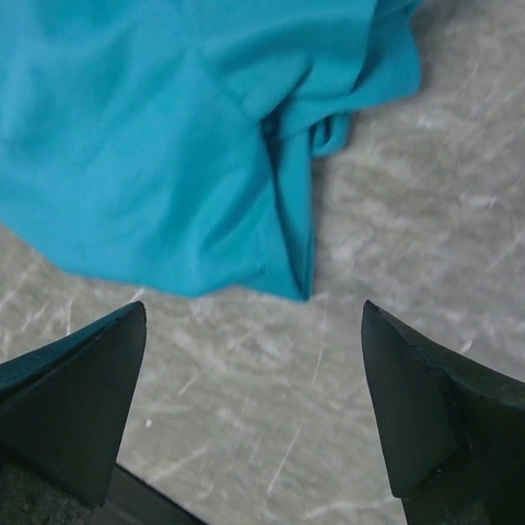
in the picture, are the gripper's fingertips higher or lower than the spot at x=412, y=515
In the picture, the gripper's fingertips appear higher than the spot at x=412, y=515.
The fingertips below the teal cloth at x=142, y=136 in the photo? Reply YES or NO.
YES.
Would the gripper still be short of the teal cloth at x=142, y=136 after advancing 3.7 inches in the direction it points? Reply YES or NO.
YES
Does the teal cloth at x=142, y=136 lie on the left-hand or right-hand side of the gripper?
Pretty sure it's left.
